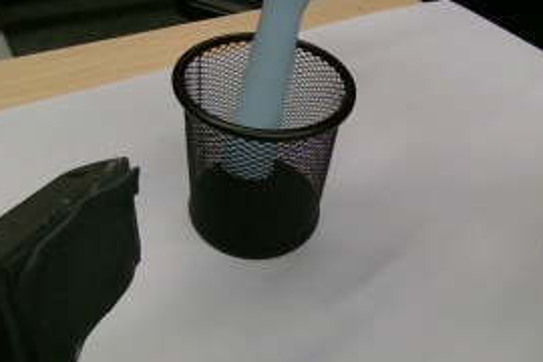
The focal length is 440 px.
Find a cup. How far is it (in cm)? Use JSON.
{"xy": [256, 169], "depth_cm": 20.7}
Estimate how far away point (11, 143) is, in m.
0.288
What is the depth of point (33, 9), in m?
1.570
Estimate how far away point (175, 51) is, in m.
0.434
